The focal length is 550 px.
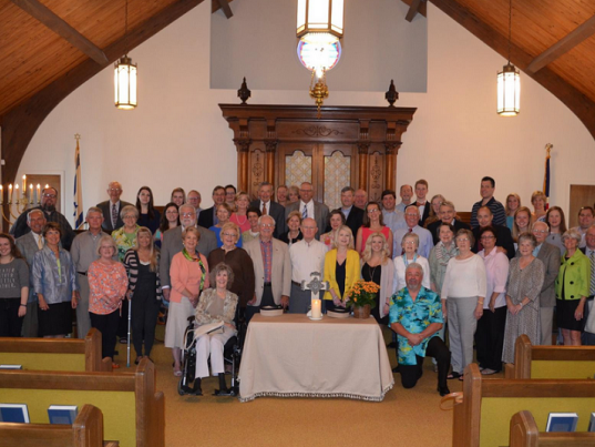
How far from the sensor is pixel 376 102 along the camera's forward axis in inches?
400

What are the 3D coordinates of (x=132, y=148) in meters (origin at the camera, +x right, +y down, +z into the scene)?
(-3.01, -1.37, 10.23)

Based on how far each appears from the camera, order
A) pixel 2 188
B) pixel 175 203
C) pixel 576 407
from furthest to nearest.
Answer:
pixel 2 188, pixel 175 203, pixel 576 407

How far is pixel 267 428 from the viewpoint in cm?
432

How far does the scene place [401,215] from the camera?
6940mm

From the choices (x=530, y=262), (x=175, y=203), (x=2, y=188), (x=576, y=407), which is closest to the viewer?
(x=576, y=407)

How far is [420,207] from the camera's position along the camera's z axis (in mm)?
7149

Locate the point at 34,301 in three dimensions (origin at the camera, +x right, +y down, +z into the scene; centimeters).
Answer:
(-268, 79, 576)

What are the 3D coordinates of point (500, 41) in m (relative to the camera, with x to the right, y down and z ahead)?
(3.61, -3.23, 9.74)

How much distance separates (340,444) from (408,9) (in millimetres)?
8868

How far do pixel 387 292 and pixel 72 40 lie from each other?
20.6 feet

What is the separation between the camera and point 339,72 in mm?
10704

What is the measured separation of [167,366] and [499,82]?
18.4 feet

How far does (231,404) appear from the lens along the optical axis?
192 inches

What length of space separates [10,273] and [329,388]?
10.7 ft

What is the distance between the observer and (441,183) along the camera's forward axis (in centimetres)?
1013

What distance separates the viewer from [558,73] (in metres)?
9.59

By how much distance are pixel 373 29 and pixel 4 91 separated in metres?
6.60

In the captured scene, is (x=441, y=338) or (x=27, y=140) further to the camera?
(x=27, y=140)

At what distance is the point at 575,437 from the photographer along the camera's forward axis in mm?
2014

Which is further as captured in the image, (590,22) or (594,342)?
(590,22)

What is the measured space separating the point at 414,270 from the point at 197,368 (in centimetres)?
221
